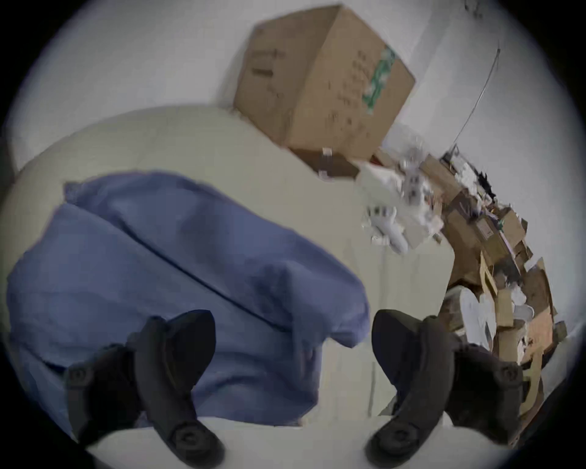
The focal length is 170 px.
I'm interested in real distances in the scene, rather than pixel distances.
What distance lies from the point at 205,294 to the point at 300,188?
0.288m

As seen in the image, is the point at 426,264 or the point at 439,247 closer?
the point at 426,264

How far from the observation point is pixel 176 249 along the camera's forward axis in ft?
0.566

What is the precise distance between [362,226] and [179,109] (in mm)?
855

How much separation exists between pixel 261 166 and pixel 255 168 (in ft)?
0.070

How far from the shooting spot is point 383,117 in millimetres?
559

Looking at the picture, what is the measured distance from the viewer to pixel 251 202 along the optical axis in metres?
0.284

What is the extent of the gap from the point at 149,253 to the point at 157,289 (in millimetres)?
53

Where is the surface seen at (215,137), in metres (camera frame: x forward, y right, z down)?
(0.406, -0.216, -0.274)

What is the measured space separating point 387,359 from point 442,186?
4.795 ft

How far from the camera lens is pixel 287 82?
1.307ft

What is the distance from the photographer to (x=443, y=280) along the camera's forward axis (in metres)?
0.357

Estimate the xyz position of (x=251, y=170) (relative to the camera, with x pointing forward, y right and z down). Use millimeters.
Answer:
(349, -89, -139)

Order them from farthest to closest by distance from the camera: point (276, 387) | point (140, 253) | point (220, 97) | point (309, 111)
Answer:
point (220, 97) → point (309, 111) → point (140, 253) → point (276, 387)

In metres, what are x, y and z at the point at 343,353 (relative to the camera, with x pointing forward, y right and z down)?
(0.176, 0.062, 0.145)

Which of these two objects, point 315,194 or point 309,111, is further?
point 309,111

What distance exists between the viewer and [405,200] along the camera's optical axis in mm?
402

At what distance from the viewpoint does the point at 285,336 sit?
6.55 inches

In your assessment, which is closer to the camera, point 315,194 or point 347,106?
point 315,194

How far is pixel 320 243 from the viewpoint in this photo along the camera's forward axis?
0.281 metres

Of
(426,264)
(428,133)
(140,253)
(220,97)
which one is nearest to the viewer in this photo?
(140,253)

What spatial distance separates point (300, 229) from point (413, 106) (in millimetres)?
2050

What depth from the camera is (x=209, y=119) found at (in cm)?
49.5
